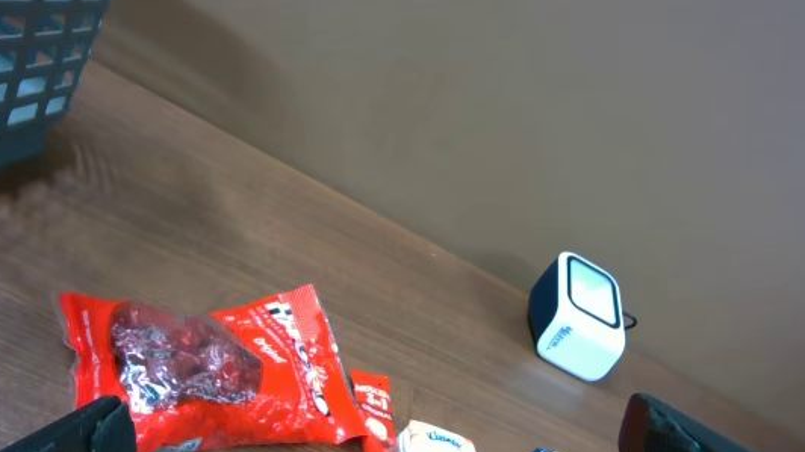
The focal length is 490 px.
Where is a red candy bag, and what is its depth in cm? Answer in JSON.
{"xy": [227, 378], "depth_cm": 25.9}
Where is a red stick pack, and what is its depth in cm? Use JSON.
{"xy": [371, 384], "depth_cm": 35.9}
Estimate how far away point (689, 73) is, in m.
0.53
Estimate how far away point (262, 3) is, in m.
0.55
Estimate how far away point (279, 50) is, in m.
0.57
